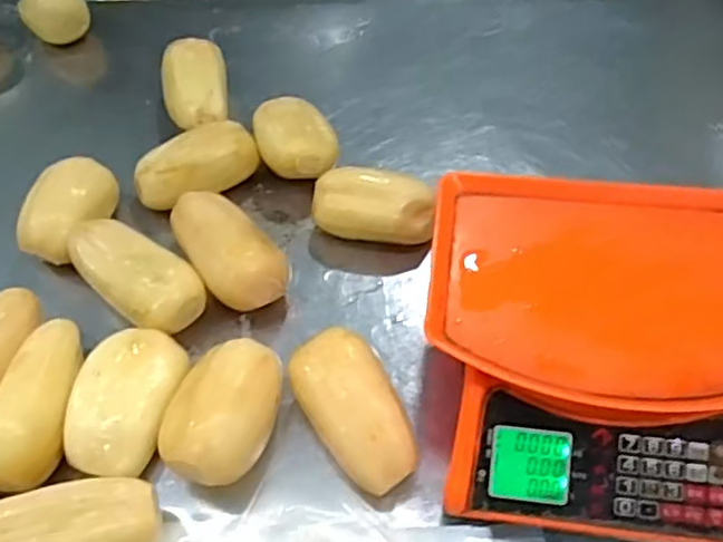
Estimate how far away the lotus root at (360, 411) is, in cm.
58.6
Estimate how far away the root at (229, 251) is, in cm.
70.6
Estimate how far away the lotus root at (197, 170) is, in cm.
79.7
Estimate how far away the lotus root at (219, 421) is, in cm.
59.6
